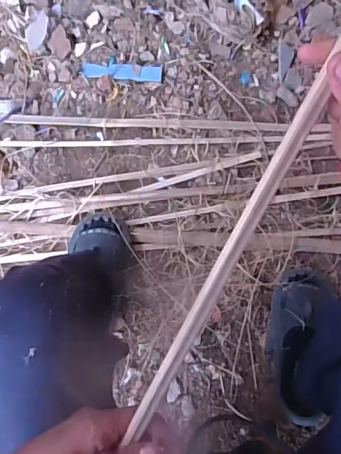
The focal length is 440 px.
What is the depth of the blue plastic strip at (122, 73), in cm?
107.9
